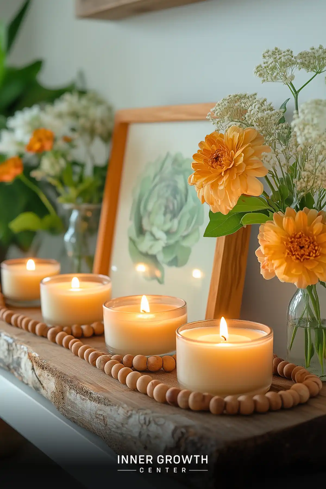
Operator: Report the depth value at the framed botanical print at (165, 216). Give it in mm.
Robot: Around 883 millimeters.
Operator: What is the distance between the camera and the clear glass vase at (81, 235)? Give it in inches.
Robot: Around 40.3 inches.
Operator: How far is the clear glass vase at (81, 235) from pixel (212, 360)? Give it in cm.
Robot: Around 40.3 centimeters.
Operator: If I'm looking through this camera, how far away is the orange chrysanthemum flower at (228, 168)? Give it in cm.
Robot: Around 66.9 centimeters.
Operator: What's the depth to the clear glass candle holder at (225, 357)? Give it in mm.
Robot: Around 659 millimeters.
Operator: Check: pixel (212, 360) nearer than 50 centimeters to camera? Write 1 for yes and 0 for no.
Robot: 0
